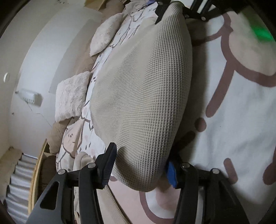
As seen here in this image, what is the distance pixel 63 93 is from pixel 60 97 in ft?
0.158

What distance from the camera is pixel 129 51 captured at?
143 millimetres

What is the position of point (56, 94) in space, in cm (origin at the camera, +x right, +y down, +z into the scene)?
(-71.1, -20.9, 71.6)

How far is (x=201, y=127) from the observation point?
0.084 m

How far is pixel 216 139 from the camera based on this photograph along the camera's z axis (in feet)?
0.227

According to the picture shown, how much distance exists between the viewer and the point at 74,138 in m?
0.527

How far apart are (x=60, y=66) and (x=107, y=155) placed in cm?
133.9

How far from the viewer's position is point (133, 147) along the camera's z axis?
9.6cm

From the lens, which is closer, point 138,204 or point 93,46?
point 138,204

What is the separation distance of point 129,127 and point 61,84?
3.118 feet

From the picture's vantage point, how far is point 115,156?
101 millimetres

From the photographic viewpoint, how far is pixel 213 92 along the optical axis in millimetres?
80

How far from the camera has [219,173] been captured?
55mm

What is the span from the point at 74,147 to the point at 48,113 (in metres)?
0.820

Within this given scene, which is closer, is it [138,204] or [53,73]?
[138,204]

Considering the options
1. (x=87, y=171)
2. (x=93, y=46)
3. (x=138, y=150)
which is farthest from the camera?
(x=93, y=46)

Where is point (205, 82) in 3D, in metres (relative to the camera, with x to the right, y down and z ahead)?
(0.070, -0.037, 0.087)
